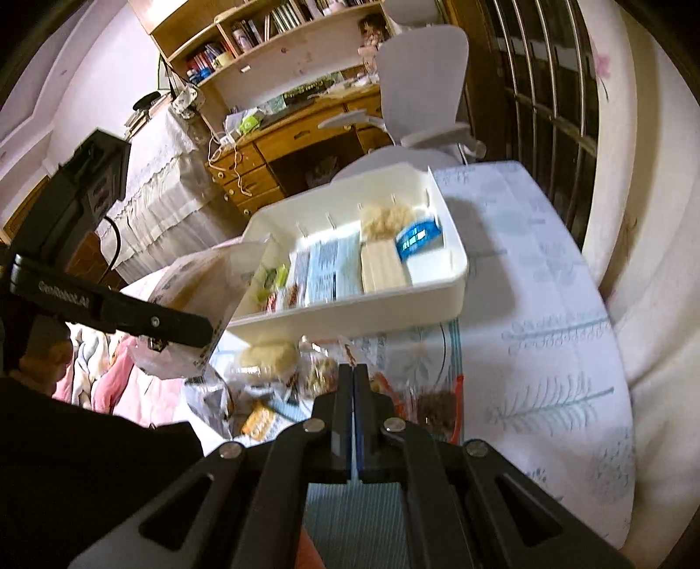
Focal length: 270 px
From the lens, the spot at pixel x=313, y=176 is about 1600 millimeters away.
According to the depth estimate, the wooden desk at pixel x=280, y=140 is 1116 millimeters from the camera.
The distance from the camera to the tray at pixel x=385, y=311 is 270 millimeters.
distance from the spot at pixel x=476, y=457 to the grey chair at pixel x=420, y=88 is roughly 1017 millimeters
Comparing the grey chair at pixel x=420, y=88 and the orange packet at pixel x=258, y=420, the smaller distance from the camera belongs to the orange packet.
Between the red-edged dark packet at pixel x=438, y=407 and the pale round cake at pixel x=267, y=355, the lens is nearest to the red-edged dark packet.
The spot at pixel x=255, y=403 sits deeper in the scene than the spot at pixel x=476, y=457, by 248 millimeters.
